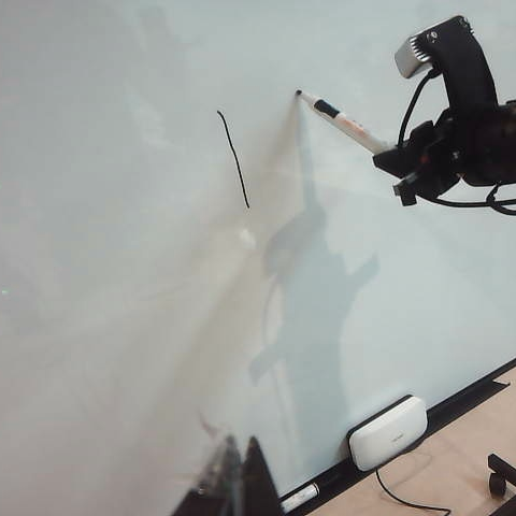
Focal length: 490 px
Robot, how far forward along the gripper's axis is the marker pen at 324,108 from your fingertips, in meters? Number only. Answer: 0.44
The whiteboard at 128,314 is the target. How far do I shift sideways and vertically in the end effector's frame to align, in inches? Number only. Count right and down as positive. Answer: (-6, 8)
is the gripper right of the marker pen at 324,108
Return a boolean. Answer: false
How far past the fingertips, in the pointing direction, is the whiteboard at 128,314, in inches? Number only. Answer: 13
